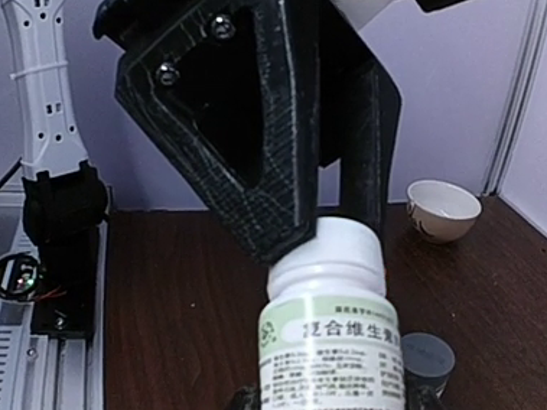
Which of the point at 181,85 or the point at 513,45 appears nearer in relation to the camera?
the point at 181,85

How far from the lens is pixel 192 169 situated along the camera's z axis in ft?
0.39

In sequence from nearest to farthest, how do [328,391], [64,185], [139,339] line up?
1. [328,391]
2. [64,185]
3. [139,339]

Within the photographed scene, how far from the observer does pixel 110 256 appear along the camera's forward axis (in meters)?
0.61

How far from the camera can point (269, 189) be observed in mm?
104

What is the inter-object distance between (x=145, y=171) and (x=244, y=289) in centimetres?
26.7

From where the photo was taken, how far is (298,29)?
0.11m

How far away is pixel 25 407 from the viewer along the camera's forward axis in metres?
0.39

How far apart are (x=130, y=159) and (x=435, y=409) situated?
2.272 feet

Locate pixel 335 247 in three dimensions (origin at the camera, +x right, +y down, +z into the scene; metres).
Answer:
(0.012, 0.009, 0.098)

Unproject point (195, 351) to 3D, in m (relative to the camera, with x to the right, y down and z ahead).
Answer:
(-0.082, 0.153, 0.493)

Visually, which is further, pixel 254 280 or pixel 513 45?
pixel 513 45

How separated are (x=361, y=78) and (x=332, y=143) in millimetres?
23

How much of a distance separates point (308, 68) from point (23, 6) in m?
0.40

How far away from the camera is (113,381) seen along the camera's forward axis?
443mm

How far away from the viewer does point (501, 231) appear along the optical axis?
763 millimetres

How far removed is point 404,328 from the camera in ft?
1.81

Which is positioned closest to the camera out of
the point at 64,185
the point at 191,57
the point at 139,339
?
the point at 191,57

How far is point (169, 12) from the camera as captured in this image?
14.2cm

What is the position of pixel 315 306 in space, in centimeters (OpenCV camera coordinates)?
(0.7, 1.9, 8.9)

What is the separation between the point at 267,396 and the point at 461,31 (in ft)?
2.65

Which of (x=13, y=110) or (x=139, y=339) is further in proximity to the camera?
(x=13, y=110)
